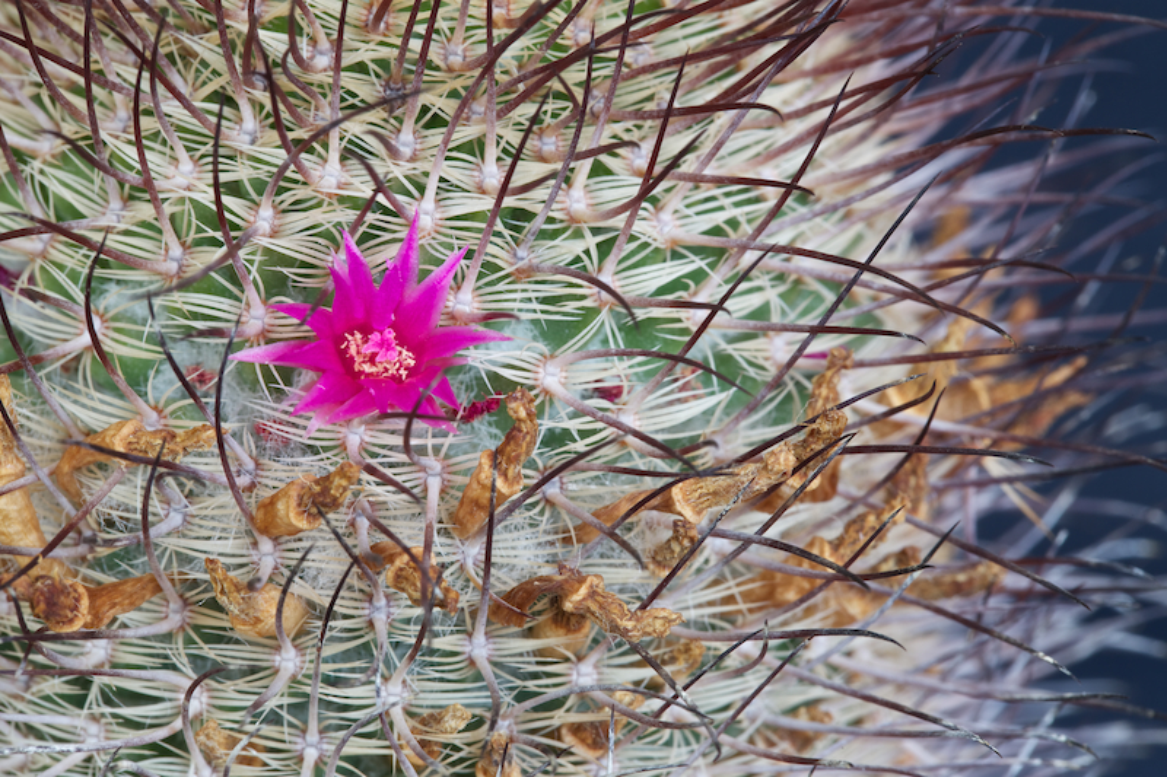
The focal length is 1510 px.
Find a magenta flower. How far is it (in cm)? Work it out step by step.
Pixel: (375, 338)
Edge pixels: (235, 359), (463, 254)
Span in pixels = sqrt((463 - 235)**2 + (359 - 254)**2) = 251 px
Physical span ~ 1.6 cm
Distance = focal length * physical span / span in pixels = 1510 * 1.6 / 251 = 9.6 cm
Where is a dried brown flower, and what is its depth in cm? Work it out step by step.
Pixel: (585, 605)
Edge pixels: (506, 592), (683, 620)
Span in pixels = sqrt((683 - 506)**2 + (620 - 592)**2) = 179 px
Physical span ~ 1.1 cm
Distance = focal length * physical span / span in pixels = 1510 * 1.1 / 179 = 9.3 cm
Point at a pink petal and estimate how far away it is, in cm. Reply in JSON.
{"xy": [397, 279], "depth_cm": 9.5}
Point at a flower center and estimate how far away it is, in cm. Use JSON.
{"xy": [378, 354], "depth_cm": 9.4}
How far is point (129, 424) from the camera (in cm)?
9.6
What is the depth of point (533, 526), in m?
0.101
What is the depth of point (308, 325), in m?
0.094
